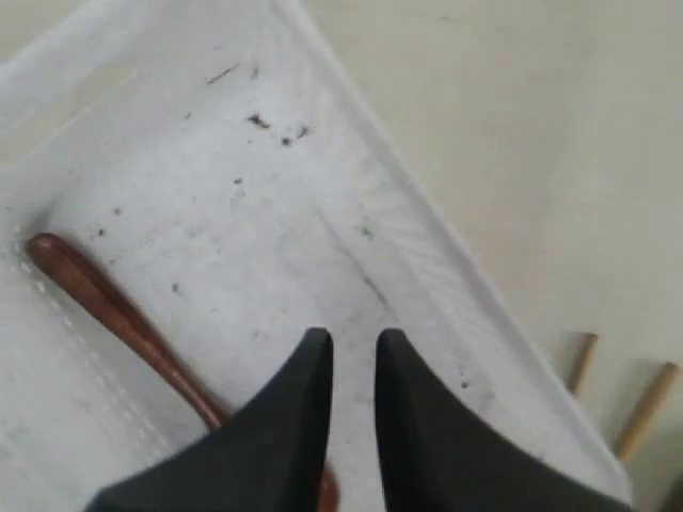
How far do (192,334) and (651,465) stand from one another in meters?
0.222

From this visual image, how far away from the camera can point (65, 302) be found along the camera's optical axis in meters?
0.225

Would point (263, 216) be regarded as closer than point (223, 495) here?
No

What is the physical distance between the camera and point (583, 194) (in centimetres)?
23.2

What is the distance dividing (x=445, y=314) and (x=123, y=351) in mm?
142

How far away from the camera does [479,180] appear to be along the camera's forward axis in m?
0.229

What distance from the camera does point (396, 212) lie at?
0.751 feet

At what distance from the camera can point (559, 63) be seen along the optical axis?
224mm

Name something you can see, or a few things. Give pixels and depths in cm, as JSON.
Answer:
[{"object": "reddish-brown wooden spoon", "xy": [108, 309], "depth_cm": 22.2}, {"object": "basket floor", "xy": [236, 204], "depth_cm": 22.5}]

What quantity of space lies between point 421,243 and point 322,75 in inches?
3.28

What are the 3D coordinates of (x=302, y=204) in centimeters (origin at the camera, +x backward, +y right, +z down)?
(-22.7, -1.6, -1.4)

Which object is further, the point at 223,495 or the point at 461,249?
the point at 461,249

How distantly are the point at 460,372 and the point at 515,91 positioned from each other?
4.96 inches

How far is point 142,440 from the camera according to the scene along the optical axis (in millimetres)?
233

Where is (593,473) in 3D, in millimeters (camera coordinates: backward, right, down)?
(-249, 119, 111)

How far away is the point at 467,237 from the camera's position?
0.760ft

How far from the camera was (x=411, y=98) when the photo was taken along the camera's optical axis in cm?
22.3

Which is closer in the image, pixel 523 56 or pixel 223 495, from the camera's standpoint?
pixel 223 495
